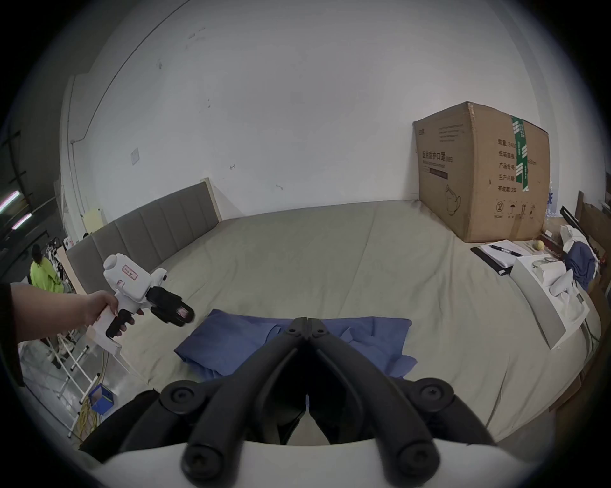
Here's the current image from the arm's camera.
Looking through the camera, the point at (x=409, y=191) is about 102 cm away.
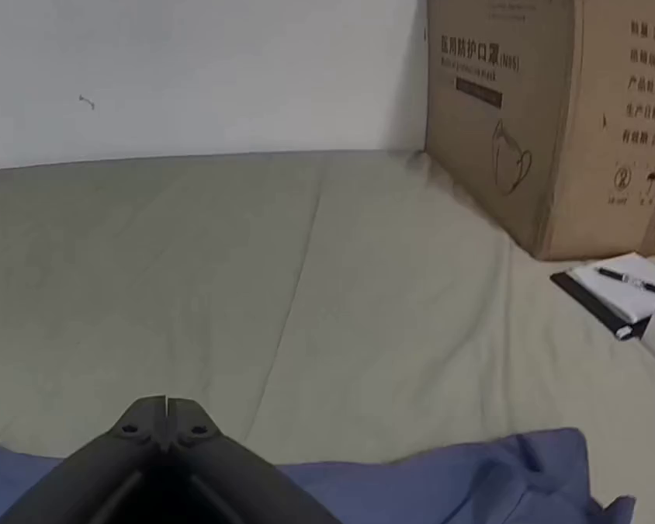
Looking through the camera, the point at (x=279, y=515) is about 7 cm away.
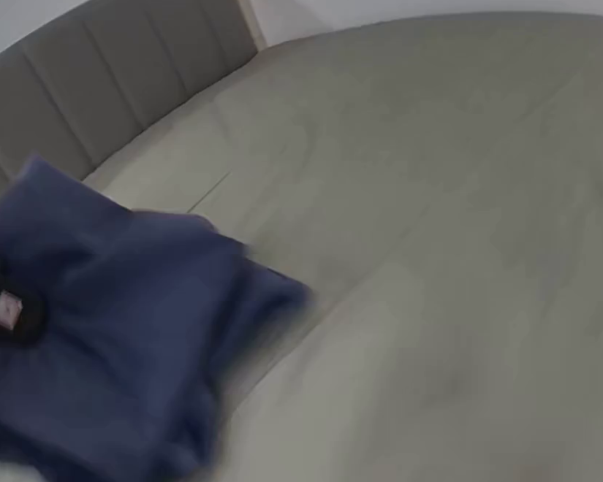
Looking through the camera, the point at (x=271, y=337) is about 25 cm away.
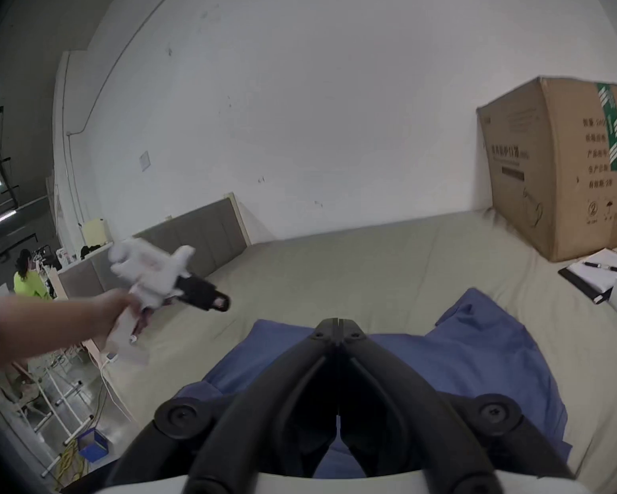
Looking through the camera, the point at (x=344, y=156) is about 109 cm away.
